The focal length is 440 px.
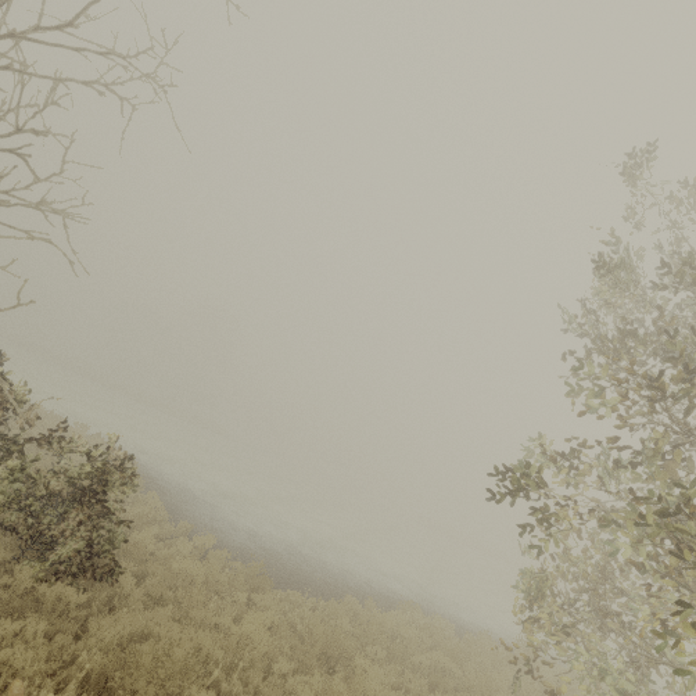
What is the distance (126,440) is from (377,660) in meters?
20.0

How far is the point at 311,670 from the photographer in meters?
7.37

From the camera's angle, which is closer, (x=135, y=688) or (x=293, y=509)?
(x=135, y=688)

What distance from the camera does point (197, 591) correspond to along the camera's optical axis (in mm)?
7714

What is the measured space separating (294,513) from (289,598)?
50.1 ft

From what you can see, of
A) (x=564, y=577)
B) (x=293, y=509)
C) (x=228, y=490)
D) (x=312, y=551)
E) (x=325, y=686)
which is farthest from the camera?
(x=293, y=509)

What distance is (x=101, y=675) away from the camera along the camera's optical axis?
527 centimetres

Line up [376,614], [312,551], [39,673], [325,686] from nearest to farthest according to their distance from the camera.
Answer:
1. [39,673]
2. [325,686]
3. [376,614]
4. [312,551]

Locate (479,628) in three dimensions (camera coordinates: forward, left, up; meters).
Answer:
(16.19, -5.07, -10.90)

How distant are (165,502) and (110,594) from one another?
8197 mm

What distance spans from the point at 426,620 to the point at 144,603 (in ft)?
30.3

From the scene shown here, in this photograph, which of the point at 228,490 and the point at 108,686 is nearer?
the point at 108,686

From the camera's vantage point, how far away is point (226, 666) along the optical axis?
21.0ft

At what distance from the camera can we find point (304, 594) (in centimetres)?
1193

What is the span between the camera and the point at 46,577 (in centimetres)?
723

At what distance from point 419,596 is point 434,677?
9179 mm

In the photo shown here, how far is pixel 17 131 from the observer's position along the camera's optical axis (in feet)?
19.8

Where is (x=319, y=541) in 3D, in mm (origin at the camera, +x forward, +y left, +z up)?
(20009, 1264, -8964)

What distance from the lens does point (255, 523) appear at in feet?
59.1

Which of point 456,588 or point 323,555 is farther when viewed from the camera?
point 456,588
